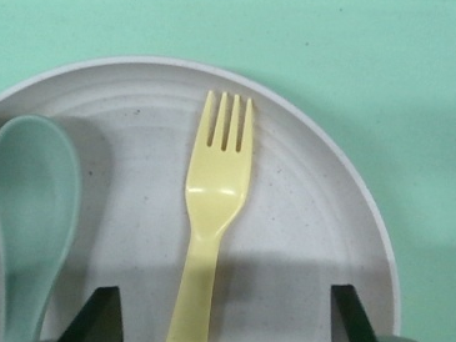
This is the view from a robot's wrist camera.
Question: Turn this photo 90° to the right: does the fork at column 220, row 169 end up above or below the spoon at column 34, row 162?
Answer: below

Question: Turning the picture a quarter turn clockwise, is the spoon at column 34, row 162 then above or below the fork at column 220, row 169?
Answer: above

